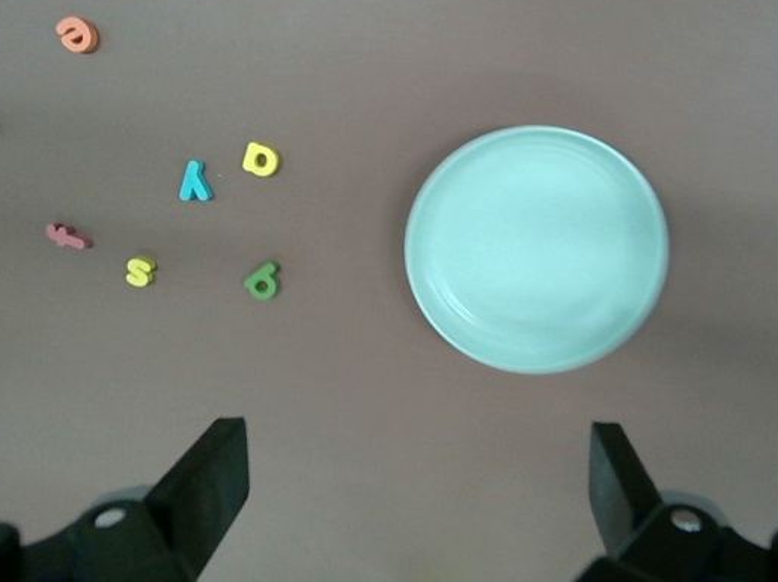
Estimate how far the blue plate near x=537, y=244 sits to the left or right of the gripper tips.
right by 0.074 m
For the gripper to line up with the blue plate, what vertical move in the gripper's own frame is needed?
up by 0.008 m
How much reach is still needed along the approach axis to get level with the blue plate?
approx. 0.306 m
